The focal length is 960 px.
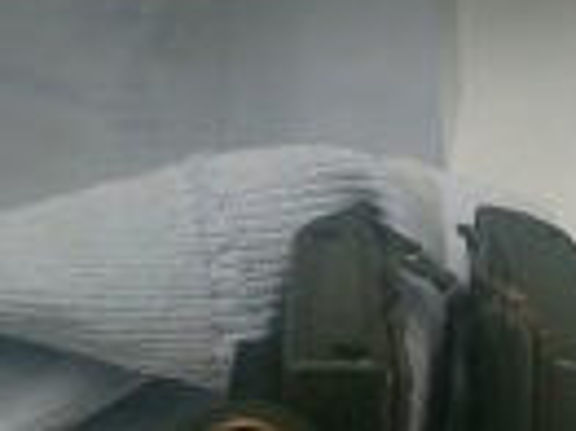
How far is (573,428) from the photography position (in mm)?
76

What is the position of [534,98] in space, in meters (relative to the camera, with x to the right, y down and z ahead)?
(0.065, -0.030, 0.248)

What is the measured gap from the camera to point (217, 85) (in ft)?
0.84

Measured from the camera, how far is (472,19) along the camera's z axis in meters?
0.26

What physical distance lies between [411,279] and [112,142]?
0.488ft

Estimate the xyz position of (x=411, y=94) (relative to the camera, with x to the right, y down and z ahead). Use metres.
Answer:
(0.032, -0.031, 0.248)

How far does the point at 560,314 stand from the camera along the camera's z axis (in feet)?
0.28

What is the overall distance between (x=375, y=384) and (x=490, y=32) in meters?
0.20

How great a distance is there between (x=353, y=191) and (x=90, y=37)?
0.17m

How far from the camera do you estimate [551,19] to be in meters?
0.26

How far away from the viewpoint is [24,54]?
10.59 inches

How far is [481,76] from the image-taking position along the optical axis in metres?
0.25

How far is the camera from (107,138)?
0.825 feet

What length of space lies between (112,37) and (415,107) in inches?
3.43

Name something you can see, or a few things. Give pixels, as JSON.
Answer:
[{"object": "garment", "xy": [68, 279]}]
